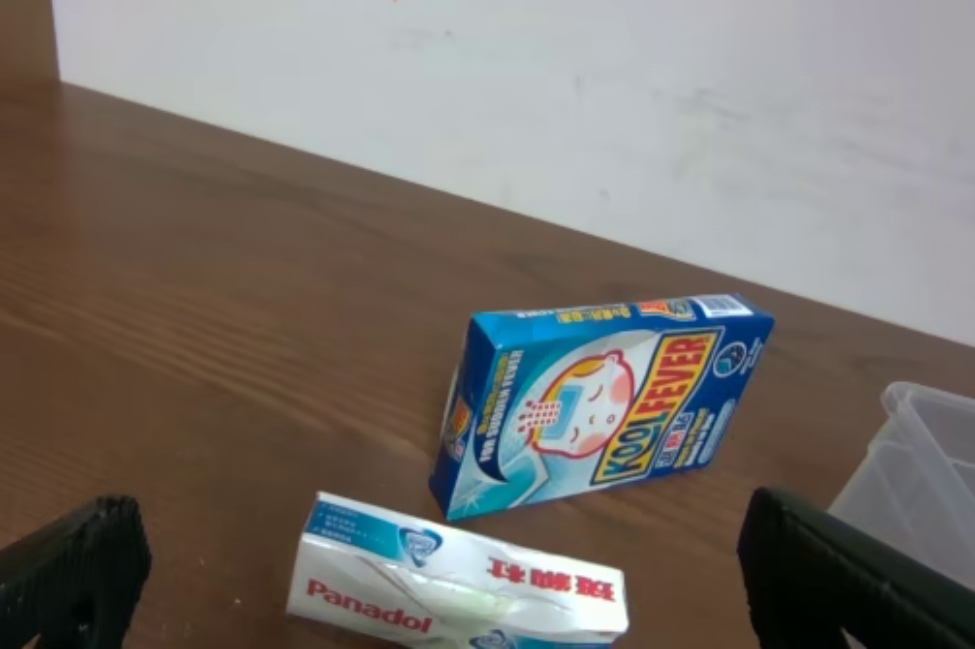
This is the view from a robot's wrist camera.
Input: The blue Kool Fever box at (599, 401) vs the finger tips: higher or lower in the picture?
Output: higher
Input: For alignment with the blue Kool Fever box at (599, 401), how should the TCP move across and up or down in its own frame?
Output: right: 8.1 centimetres, down: 10.1 centimetres
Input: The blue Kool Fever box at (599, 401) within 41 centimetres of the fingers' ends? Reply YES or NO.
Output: YES
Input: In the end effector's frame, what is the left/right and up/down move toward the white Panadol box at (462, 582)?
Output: right: 1.3 centimetres, down: 11.3 centimetres
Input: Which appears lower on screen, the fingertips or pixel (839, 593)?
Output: pixel (839, 593)
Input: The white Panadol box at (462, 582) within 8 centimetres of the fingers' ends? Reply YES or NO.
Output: NO
